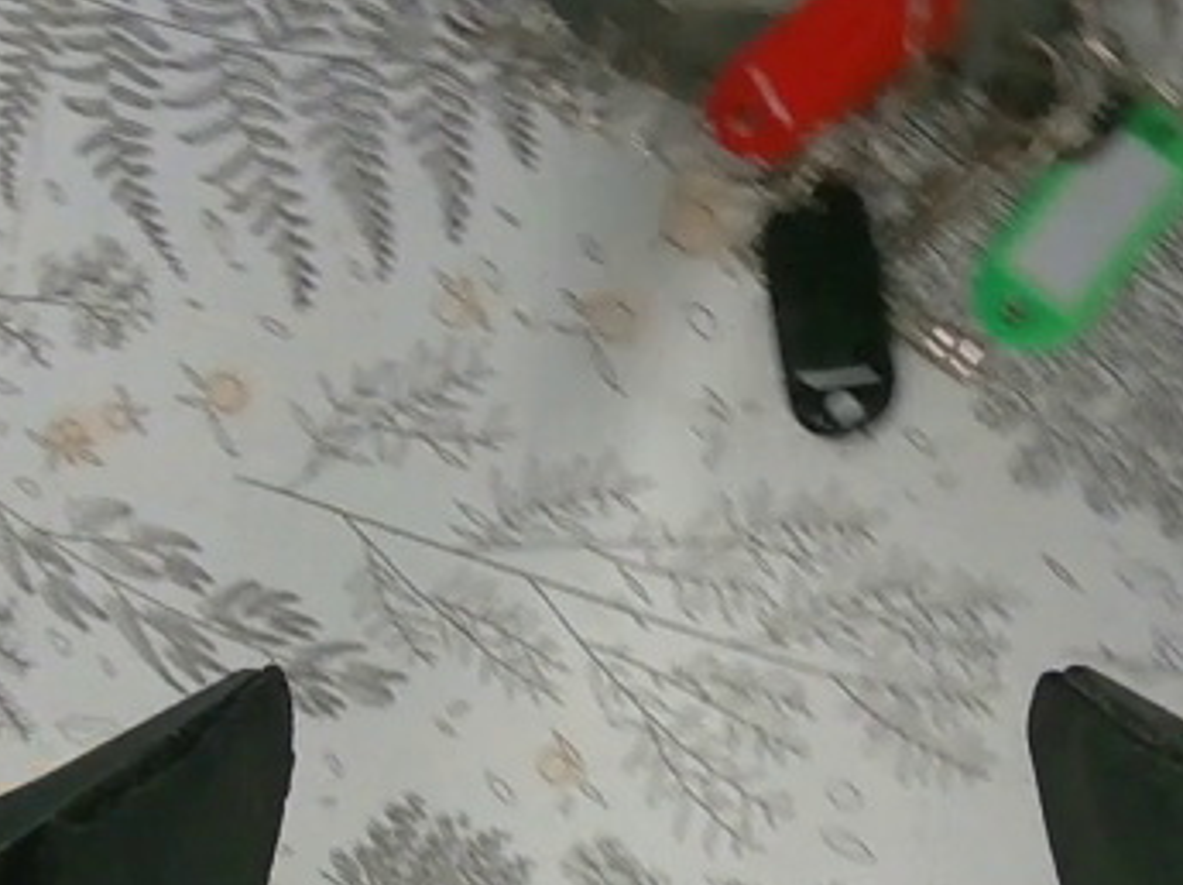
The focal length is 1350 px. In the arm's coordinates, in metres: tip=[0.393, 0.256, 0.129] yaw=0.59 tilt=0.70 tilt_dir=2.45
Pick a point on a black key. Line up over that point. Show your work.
Black key: at (821, 258)
Spot straight below the gripper: (813, 493)
Offset right in the image ≈ 0.001 m
Offset up in the image ≈ 0.045 m
Image right, in the arm's axes = (cos(yaw), sin(yaw)) = (cos(0.59), sin(0.59)) = (0.831, 0.556)
Image up, in the arm's axes = (-sin(yaw), cos(yaw)) = (-0.556, 0.831)
Move = offset right × image right + offset up × image up = 0.001 × (0.831, 0.556) + 0.045 × (-0.556, 0.831) = (-0.024, 0.038) m
New position = tip + move = (0.393, 0.256) + (-0.024, 0.038) = (0.369, 0.294) m
Distance to move = √((-0.024)² + 0.038²) = 0.045 m
Lined up before moving (within 0.02 m)? 0.045 ≥ 0.02, so no
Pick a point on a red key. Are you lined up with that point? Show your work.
Red key: at (814, 70)
Spot straight below the gripper: (813, 493)
Offset right in the image ≈ 0.001 m
Offset up in the image ≈ 0.077 m
Image right, in the arm's axes = (cos(yaw), sin(yaw)) = (cos(0.59), sin(0.59)) = (0.831, 0.556)
Image up, in the arm's axes = (-sin(yaw), cos(yaw)) = (-0.556, 0.831)
Move = offset right × image right + offset up × image up = 0.001 × (0.831, 0.556) + 0.077 × (-0.556, 0.831) = (-0.042, 0.065) m
New position = tip + move = (0.393, 0.256) + (-0.042, 0.065) = (0.351, 0.321) m
Distance to move = √((-0.042)² + 0.065²) = 0.077 m
Lined up (within 0.02 m)? 0.077 ≥ 0.02, so no
